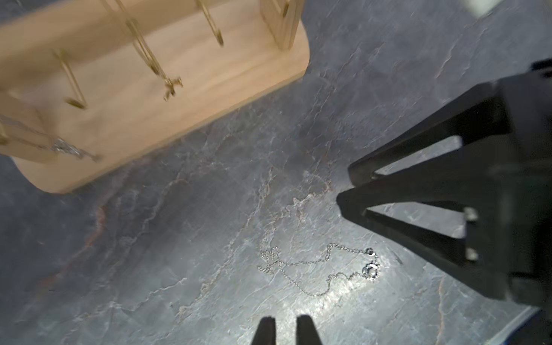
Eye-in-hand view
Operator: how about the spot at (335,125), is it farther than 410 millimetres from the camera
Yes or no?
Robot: no
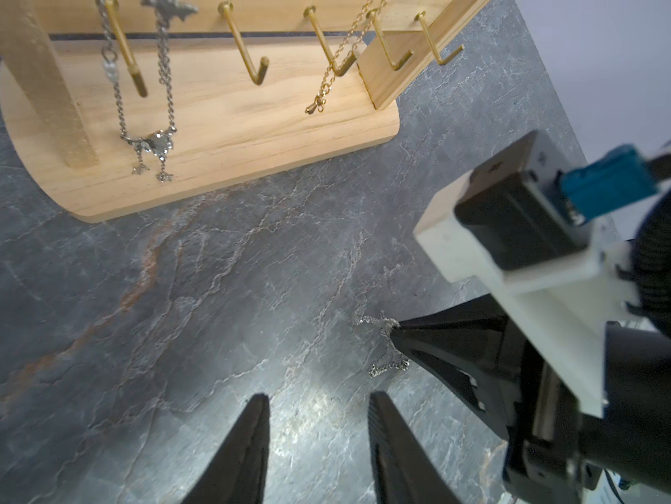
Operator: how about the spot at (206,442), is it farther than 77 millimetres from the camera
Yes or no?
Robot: yes
